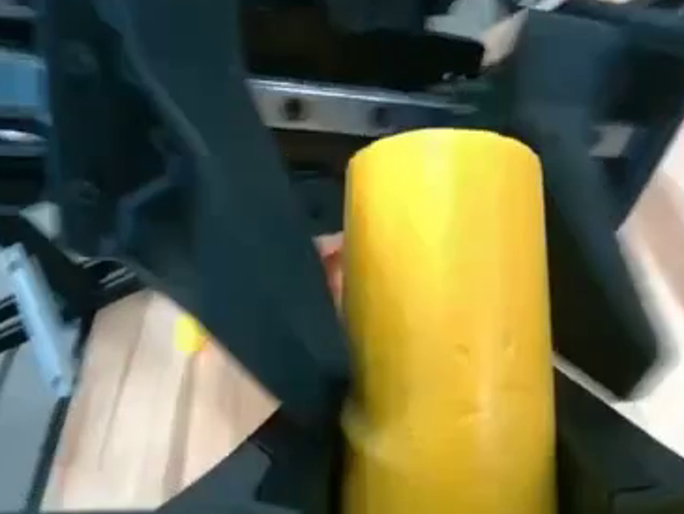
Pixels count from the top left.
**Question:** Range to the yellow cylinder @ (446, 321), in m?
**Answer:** 0.073 metres.

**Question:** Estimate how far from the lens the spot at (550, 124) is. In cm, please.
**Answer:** 10.9 centimetres.

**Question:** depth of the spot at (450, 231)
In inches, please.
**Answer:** 3.0 inches.

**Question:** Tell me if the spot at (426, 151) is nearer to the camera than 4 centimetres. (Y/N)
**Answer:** N.

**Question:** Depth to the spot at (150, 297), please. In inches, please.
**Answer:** 24.6 inches.

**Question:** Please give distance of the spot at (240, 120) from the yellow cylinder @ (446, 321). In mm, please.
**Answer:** 40 millimetres.

